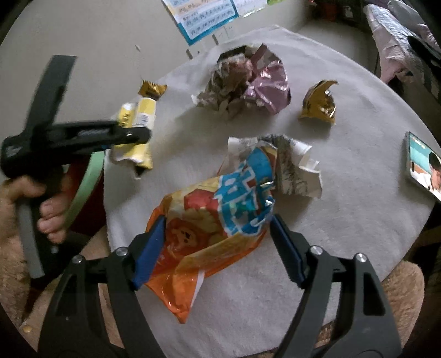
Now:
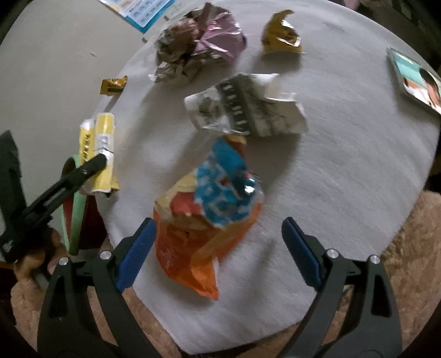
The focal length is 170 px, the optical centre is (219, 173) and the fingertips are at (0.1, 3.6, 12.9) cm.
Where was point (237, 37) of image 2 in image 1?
[284, 94]
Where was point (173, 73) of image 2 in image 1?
[216, 104]
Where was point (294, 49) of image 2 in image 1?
[328, 119]
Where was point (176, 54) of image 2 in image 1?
[227, 89]
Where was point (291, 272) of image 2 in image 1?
[274, 306]
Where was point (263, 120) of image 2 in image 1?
[288, 181]
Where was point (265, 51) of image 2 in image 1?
[303, 113]
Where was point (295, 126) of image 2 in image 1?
[312, 192]
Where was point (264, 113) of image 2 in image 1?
[291, 175]
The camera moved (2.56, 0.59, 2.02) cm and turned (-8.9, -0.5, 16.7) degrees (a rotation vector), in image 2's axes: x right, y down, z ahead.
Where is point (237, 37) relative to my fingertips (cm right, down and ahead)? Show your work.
Match in image 1: (284, 94)
Lens distortion: too large to triangulate
Depth ≈ 13.5 cm
Right of the camera ≈ 1.9 cm
Down from the camera ≈ -14.3 cm
From the fingertips = (right, down, depth) − fingertips = (1.9, -14.3, 13.5) − (0.1, 3.6, 12.9) = (1.8, -17.9, 0.6) cm
Would the fingertips close on that exact spot? no
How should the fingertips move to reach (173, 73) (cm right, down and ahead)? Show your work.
Match in image 1: (216, 104)
Lens distortion: too large to triangulate
Depth ≈ 19.0 cm
Right of the camera ≈ -6.1 cm
Down from the camera ≈ -13.3 cm
From the fingertips = (right, down, depth) − fingertips = (-6.1, -13.3, 19.0) − (0.1, 3.6, 12.9) = (-6.2, -16.9, 6.1) cm
Would the fingertips close on that exact spot? no
